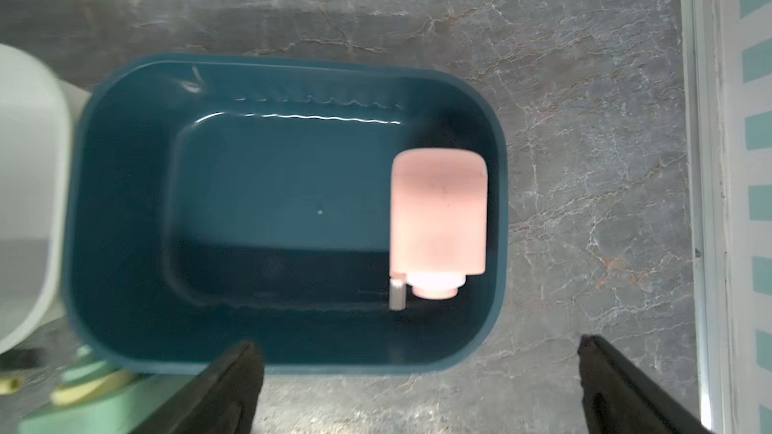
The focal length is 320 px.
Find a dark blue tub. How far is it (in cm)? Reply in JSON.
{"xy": [228, 212], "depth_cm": 24.4}
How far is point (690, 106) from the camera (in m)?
0.299
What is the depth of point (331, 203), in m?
0.251
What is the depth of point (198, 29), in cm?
25.5
